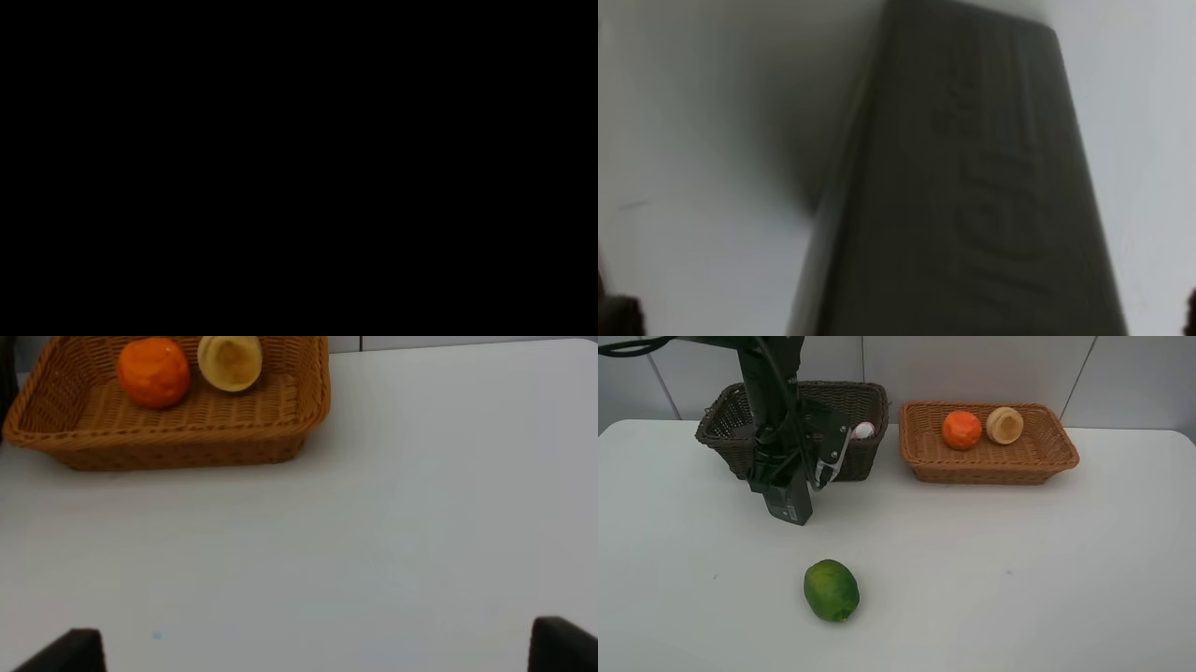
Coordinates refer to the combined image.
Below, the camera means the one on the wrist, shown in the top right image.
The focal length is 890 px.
to reach the dark bottle at <967, 235> the gripper should move how much each direction in its frame
A rough figure will do. Answer in a sentence. Head 0.01 m right, 0.02 m up and 0.01 m back.
